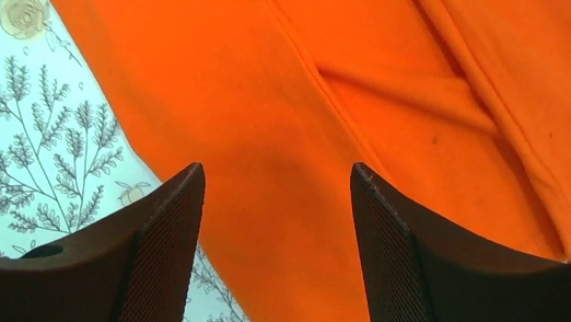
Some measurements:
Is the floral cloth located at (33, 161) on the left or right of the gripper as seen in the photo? Left
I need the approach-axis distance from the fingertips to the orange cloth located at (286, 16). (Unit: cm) 10.9 cm
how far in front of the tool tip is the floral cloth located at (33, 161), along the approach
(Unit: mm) 53 mm
